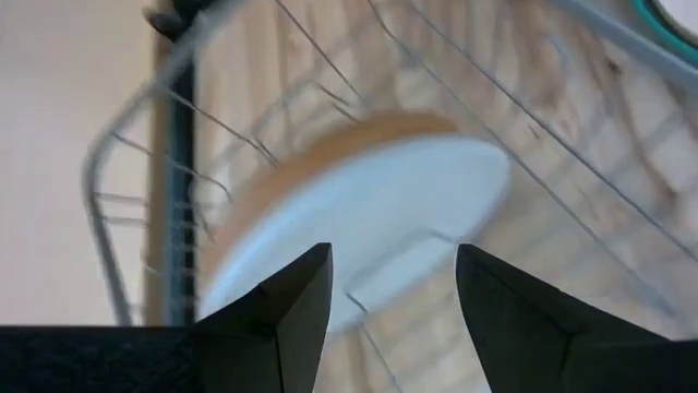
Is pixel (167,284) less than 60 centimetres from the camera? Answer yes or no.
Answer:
Yes
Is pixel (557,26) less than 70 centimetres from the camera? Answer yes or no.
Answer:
Yes
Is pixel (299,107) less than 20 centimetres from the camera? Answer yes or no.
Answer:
No
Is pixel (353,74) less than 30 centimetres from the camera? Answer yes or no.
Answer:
No
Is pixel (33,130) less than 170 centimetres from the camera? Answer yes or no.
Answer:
Yes
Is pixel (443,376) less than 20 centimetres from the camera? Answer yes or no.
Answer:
No
